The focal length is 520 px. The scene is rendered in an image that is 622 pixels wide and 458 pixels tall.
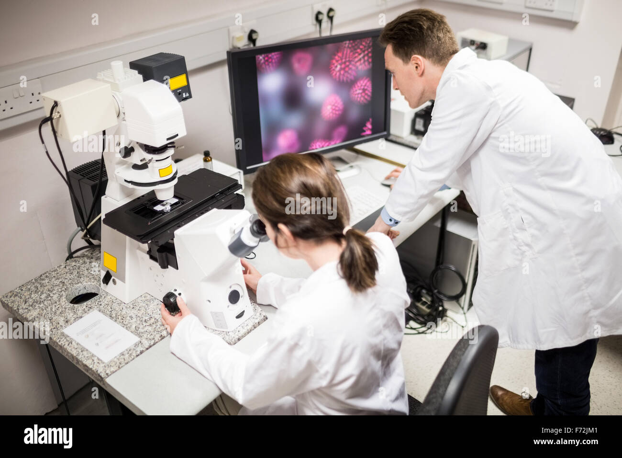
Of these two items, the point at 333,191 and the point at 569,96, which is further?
the point at 569,96

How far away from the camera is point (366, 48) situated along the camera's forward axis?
206 cm

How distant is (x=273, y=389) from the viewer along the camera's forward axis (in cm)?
112

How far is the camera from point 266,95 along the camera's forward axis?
1.88 m

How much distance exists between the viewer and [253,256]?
1748 mm

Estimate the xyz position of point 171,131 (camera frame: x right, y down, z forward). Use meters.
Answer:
(-0.34, -0.23, 1.26)

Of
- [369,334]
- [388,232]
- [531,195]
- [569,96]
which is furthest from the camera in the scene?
[569,96]

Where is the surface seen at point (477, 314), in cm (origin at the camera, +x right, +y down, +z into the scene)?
(54, 28, 171)

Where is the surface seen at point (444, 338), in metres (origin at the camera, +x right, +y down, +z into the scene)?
(0.61, 0.50, 2.38)

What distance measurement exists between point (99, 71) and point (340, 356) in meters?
1.24

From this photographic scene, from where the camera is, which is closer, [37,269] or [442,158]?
[442,158]

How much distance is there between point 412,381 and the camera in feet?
7.09

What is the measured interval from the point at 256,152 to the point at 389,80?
664mm

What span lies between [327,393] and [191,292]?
0.47m

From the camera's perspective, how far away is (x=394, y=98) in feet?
8.11

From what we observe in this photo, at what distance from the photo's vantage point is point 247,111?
186cm

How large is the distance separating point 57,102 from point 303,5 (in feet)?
4.42

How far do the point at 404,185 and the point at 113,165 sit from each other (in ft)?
2.74

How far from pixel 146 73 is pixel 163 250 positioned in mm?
461

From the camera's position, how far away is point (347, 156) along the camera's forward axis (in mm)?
2373

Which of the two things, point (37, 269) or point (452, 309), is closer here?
point (37, 269)

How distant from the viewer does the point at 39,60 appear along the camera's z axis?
1546 millimetres

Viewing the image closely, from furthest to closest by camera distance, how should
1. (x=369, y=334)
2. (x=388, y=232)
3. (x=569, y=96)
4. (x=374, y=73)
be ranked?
1. (x=569, y=96)
2. (x=374, y=73)
3. (x=388, y=232)
4. (x=369, y=334)
